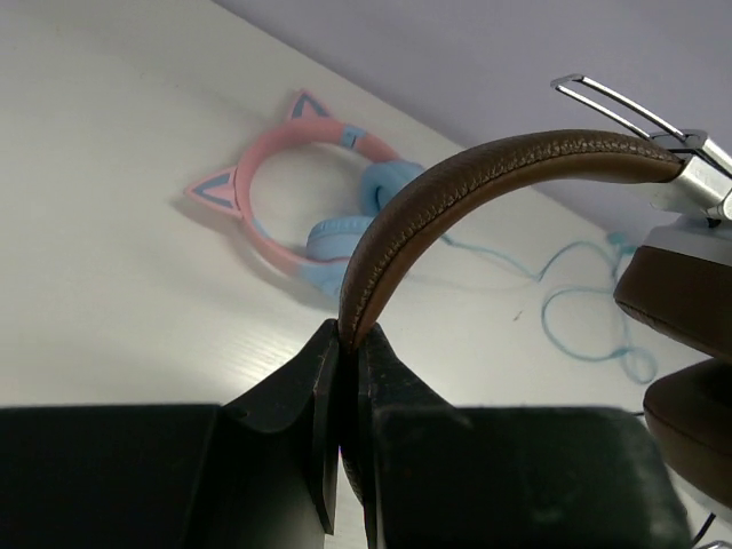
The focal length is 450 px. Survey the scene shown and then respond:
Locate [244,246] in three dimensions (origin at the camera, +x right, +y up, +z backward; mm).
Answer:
(-109, 30, -391)

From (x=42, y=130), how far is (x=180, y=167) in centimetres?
10.3

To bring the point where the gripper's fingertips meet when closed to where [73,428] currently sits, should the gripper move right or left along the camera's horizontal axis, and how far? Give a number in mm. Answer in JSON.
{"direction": "left", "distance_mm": 16}

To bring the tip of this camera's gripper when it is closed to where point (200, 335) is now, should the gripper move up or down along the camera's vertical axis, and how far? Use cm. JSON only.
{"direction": "down", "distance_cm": 2.7}

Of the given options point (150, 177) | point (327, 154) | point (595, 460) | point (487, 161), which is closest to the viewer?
point (595, 460)

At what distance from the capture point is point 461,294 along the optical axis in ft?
1.554

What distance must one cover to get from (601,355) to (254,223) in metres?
0.427

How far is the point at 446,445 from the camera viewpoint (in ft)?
0.104

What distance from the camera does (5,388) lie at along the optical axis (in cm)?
29.0

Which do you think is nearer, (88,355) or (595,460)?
(595,460)

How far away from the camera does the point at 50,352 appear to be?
1.007 feet

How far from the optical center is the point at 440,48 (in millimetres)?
454

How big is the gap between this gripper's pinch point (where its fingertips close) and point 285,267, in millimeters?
232

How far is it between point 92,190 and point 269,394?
34.8 cm

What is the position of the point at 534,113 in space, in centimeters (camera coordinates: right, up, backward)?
(18.3, 18.5, -49.3)

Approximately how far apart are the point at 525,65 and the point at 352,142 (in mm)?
191

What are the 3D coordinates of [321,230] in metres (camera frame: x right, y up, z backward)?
(-0.039, 0.041, -0.366)

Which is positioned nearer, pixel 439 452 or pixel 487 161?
pixel 439 452

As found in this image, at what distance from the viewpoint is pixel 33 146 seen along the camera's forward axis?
0.345 metres

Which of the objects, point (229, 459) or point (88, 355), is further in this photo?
point (88, 355)

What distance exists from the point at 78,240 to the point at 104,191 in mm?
47

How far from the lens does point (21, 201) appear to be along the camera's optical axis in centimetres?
32.9

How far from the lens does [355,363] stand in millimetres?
118

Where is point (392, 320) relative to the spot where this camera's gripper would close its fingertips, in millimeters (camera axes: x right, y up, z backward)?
(28, -22, -279)

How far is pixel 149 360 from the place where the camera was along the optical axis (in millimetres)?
331

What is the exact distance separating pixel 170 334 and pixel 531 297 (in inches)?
14.97

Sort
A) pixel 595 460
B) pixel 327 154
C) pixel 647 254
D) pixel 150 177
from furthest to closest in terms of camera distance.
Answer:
pixel 327 154
pixel 150 177
pixel 647 254
pixel 595 460
